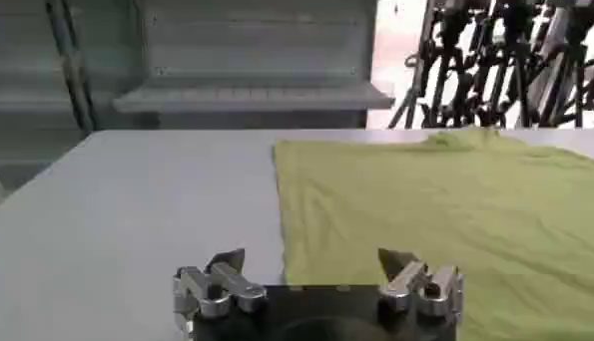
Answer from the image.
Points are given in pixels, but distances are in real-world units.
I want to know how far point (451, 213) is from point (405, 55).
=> It's about 1.23 meters.
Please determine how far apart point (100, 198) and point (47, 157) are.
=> Just about 1.26 meters.
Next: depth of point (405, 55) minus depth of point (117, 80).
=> Roughly 0.38 meters farther from the camera.
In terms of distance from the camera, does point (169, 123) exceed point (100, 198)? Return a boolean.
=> True
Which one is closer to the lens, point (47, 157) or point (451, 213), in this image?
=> Point (451, 213), by the look of it.
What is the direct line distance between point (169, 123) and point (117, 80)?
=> About 0.33 meters.
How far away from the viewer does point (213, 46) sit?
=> 1.30 meters from the camera.
